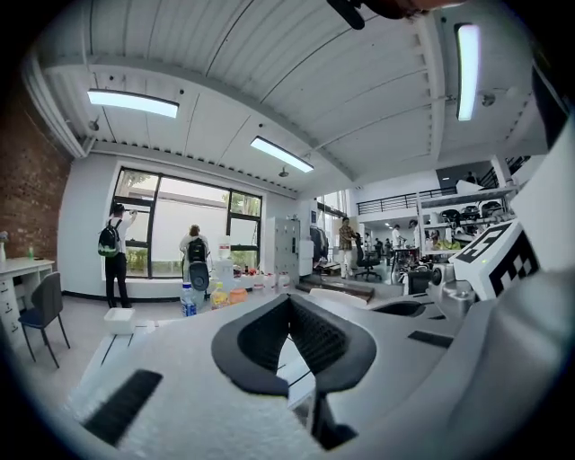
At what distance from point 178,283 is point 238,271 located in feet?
4.364

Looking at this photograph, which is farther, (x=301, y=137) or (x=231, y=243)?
(x=231, y=243)

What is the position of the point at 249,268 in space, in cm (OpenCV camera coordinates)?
(-105.3, 115.2, 364.1)

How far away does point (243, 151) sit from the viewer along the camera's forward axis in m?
2.326

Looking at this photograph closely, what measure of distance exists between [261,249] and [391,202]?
438.2 cm

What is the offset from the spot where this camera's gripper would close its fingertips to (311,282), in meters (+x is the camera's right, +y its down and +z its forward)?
(0.646, 1.446, 3.375)

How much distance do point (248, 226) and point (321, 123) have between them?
296.2 centimetres

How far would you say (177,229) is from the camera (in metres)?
2.446

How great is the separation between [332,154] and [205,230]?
318.8 centimetres

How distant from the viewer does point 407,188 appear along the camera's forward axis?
11.254 ft

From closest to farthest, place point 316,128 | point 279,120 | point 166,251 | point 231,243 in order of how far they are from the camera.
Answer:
point 279,120 < point 316,128 < point 166,251 < point 231,243

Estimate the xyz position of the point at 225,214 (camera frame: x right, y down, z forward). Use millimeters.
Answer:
(-1528, -321, 3232)

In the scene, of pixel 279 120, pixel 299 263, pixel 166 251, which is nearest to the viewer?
pixel 279 120

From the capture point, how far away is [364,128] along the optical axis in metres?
1.647

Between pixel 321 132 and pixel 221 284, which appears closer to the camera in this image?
pixel 221 284

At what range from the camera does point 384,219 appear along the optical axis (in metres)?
3.958

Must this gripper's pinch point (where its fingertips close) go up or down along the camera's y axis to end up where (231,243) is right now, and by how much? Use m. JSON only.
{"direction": "down", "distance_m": 0.377}

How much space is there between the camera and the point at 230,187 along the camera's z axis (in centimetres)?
326.0

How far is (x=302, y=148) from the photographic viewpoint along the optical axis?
225.8 centimetres

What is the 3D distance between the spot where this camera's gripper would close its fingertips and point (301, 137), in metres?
2.193

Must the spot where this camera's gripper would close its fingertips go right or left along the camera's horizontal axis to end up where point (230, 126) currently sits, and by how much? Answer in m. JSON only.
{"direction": "left", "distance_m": 0.856}

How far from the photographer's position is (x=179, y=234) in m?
2.465

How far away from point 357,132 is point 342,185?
5.390 ft

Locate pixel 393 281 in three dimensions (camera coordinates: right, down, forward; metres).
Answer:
(2.533, 1.297, 2.611)

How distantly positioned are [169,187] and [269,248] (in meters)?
2.744

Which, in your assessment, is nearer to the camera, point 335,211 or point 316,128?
point 316,128

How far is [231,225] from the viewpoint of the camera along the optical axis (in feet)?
10.940
